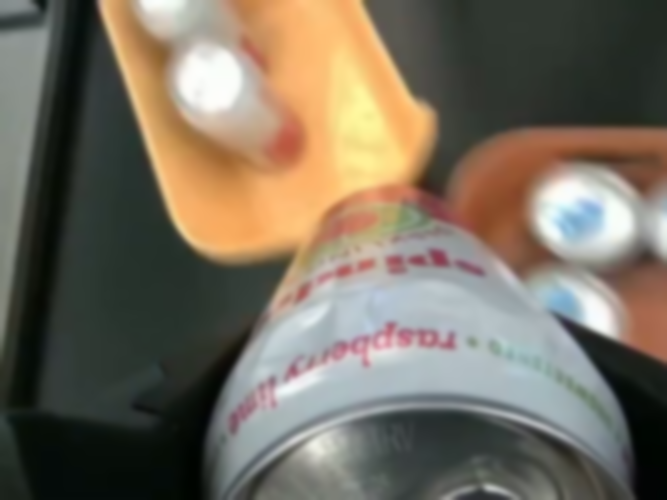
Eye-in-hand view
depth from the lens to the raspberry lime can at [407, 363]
5.5 cm
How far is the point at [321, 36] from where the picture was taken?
43.6 cm
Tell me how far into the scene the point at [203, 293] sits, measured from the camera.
43.2 cm
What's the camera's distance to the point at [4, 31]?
174.1 cm
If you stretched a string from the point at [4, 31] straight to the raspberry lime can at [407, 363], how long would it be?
225.2 cm
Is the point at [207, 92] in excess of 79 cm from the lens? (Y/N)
N
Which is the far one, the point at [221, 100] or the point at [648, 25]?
the point at [648, 25]
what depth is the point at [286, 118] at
38.8 cm
